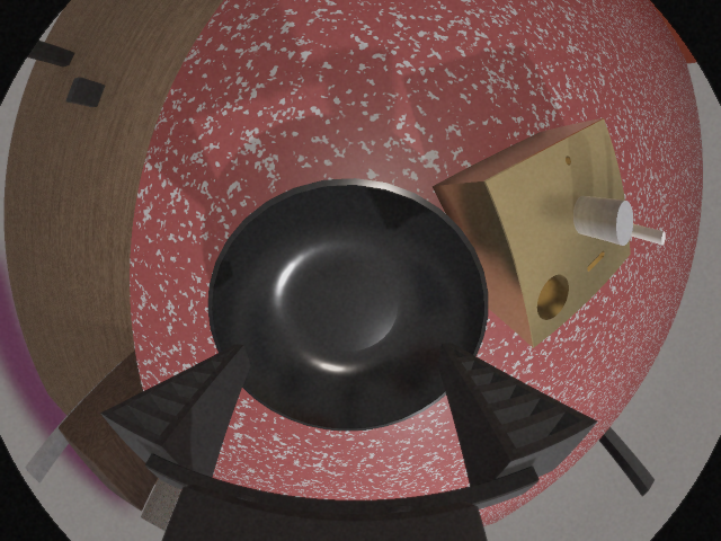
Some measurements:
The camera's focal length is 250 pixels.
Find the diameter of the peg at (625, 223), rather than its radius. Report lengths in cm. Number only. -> 2
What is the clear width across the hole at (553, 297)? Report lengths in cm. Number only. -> 3
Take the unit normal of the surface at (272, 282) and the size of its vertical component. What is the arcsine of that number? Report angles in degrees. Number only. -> 57
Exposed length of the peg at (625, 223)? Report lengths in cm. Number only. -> 3
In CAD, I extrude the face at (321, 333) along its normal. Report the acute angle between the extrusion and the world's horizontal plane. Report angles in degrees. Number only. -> 90
